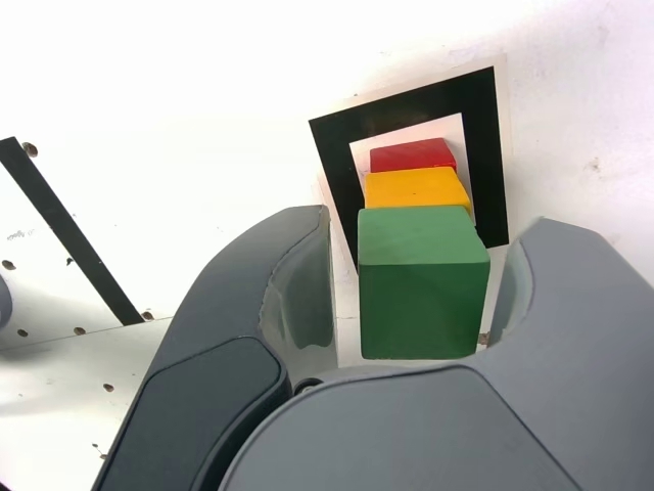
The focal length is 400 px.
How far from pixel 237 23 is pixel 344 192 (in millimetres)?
105

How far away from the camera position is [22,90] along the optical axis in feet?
0.722

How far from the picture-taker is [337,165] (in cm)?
22.9

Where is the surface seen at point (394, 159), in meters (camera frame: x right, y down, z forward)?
(0.037, -0.045, 0.206)

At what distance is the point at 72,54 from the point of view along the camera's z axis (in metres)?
0.209

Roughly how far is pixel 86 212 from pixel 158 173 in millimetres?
62

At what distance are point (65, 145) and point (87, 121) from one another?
23mm

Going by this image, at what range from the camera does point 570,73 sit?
0.195 m

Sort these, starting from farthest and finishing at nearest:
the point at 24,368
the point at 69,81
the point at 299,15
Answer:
the point at 24,368 > the point at 69,81 > the point at 299,15

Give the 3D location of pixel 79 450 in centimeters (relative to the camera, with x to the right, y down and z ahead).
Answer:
(-25.4, 21.2, 41.1)

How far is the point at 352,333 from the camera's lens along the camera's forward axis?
294mm

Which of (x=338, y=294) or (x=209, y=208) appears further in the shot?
(x=338, y=294)

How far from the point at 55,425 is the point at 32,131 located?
0.303m

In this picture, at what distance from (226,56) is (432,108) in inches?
4.34

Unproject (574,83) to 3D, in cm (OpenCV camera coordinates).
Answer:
(12.5, -8.1, 19.7)

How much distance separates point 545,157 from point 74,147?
0.271 meters

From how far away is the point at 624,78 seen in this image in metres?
0.194

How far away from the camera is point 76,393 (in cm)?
35.8

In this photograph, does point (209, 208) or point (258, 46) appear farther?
point (209, 208)

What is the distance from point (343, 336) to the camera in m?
0.296

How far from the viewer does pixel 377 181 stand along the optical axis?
0.596ft

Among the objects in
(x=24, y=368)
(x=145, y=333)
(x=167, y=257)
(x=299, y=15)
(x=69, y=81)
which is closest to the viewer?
(x=299, y=15)

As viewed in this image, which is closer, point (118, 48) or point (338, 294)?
point (118, 48)
